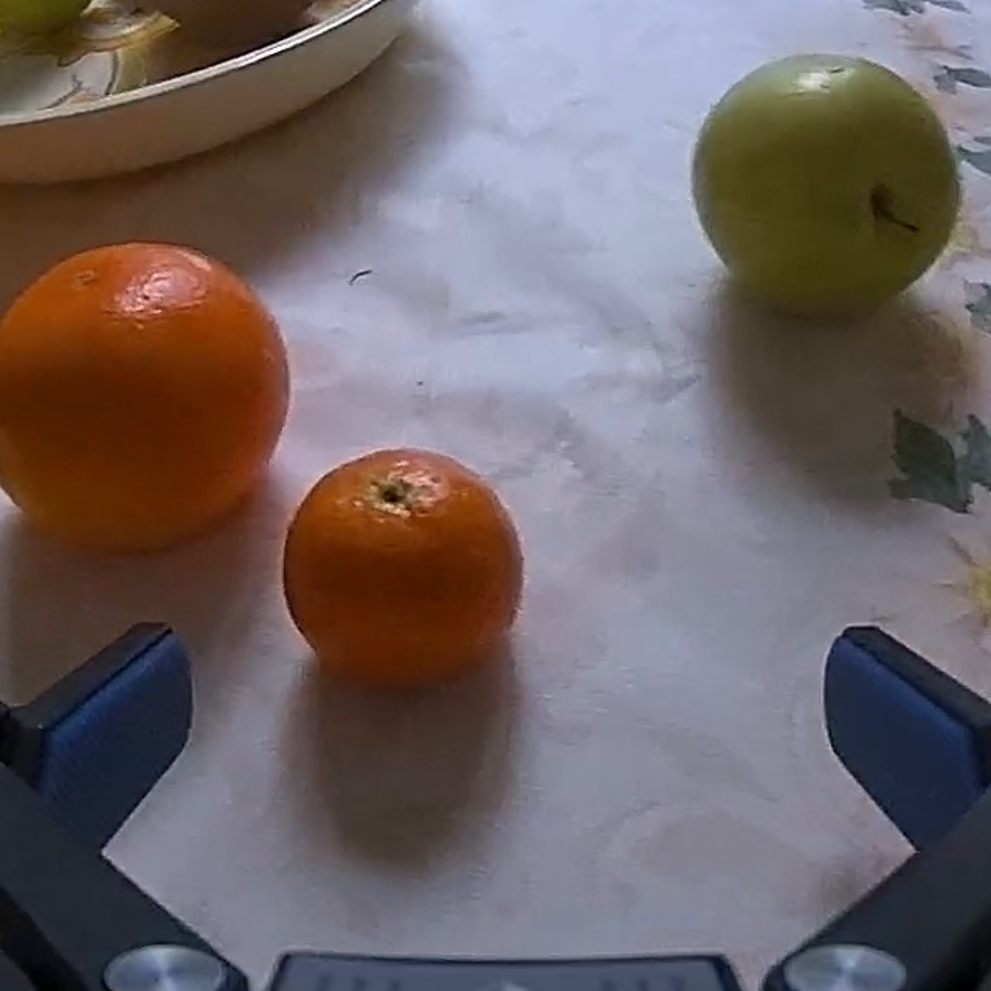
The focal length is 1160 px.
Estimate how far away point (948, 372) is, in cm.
21.7
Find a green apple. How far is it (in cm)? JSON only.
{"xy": [828, 186], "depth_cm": 20.6}
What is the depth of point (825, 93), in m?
0.211
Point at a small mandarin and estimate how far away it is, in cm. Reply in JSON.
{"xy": [407, 565], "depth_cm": 16.2}
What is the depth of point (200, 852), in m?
0.156
